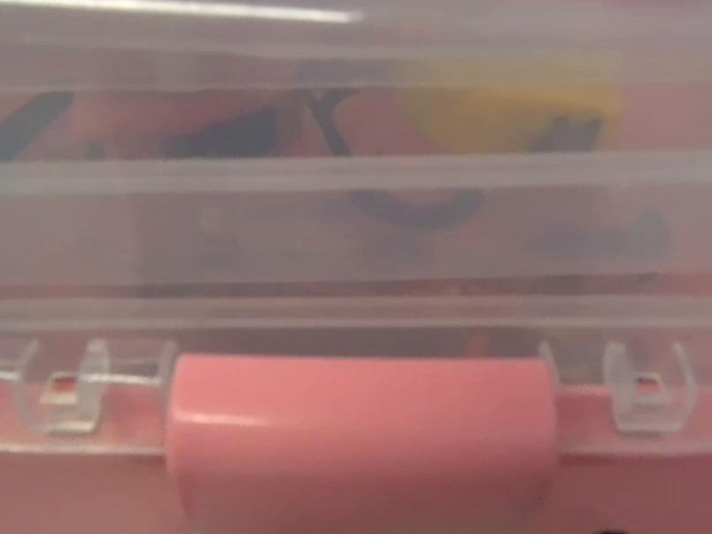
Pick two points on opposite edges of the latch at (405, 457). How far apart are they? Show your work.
True size ≈ 5.3 cm
Edge pixels: (166, 456), (558, 458)
Size in pixels = √((558 − 166)² + (458 − 456)²) = 392 px
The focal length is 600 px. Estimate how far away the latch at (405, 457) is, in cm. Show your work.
Distance = focal length × true size ÷ size in pixels = 600 × 5.3 ÷ 392 = 8.1 cm
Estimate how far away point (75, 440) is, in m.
0.087
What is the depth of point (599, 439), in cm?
8.7
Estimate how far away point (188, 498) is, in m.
0.085
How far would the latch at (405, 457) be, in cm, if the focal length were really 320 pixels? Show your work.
Distance = focal length × true size ÷ size in pixels = 320 × 5.3 ÷ 392 = 4.3 cm
